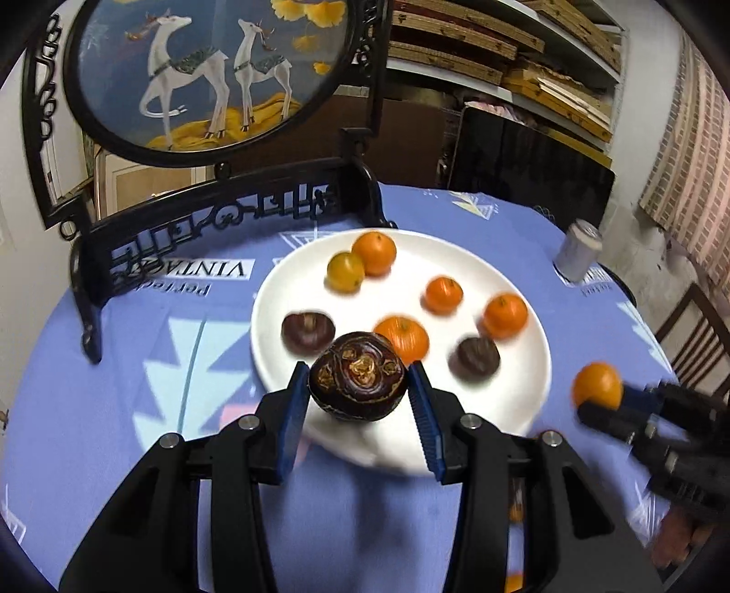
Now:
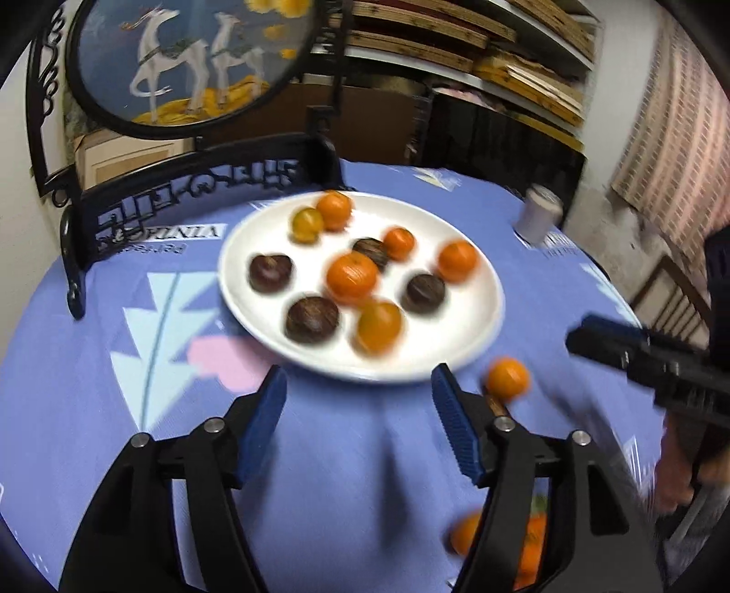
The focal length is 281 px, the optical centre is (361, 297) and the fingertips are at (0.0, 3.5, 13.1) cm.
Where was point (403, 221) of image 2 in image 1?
[445, 262]
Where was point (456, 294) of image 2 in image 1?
[504, 354]
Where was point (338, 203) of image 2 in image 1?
[379, 247]
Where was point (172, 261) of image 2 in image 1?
[195, 304]
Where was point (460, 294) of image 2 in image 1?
[508, 354]
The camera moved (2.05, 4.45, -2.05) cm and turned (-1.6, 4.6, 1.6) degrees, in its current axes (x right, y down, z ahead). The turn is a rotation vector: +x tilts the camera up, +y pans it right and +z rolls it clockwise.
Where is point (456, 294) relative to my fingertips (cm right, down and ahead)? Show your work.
Match in image 1: (504, 354)
Lens distortion: too large to triangulate
Estimated depth ≈ 26.5 cm
Right of the camera ≈ 9.3 cm
Down from the camera ≈ -0.3 cm
From the fingertips = (right, down, depth) - fingertips = (9.3, -0.3, 26.5) - (0.0, 3.5, 13.1) = (9.3, -3.8, 13.4) cm
Between the fingers? no
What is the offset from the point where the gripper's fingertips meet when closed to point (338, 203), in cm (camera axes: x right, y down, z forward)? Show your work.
Match in image 1: (379, 247)
Lens distortion: too large to triangulate
Estimated depth ≈ 29.4 cm
Right of the camera ≈ -2.6 cm
Down from the camera ≈ -10.3 cm
From the fingertips = (right, down, depth) - fingertips = (-2.6, -10.3, 29.4) - (0.0, 3.5, 13.1) = (-2.6, -13.8, 16.3) cm
Between the fingers? no
